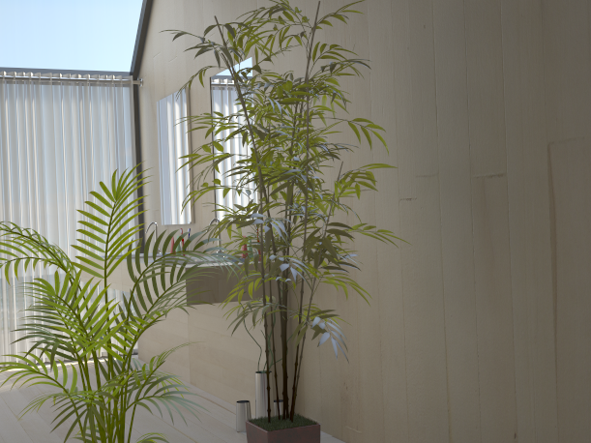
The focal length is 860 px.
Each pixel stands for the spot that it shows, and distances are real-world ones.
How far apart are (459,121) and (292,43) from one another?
1380mm

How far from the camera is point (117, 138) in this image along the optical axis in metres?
6.38

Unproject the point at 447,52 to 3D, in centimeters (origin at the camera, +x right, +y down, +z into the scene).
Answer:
(52, -58, 296)

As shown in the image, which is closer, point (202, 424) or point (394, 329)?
point (394, 329)

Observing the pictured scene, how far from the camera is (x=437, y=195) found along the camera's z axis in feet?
9.97

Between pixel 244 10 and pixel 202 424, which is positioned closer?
pixel 202 424

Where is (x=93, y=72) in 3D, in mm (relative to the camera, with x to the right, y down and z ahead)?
(-1518, -1122, 6412)

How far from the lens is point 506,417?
2745mm

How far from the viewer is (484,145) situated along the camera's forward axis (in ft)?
9.17

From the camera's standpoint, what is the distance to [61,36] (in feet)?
52.5

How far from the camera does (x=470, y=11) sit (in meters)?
2.84

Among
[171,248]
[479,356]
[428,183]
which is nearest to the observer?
[479,356]

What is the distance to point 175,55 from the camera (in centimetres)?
567

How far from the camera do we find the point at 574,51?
242 cm

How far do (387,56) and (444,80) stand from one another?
1.30 feet

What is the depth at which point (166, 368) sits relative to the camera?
18.5 feet

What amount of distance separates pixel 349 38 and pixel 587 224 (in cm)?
152

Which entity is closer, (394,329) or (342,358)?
(394,329)

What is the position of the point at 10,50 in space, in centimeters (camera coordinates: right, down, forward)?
(-528, -316, 1578)

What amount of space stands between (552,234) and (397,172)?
34.1 inches

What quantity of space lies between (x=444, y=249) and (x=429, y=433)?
2.27 feet

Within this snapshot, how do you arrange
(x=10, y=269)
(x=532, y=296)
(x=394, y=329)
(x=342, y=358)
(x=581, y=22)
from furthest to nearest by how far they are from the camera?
(x=10, y=269) → (x=342, y=358) → (x=394, y=329) → (x=532, y=296) → (x=581, y=22)

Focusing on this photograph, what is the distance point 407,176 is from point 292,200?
1.60 feet
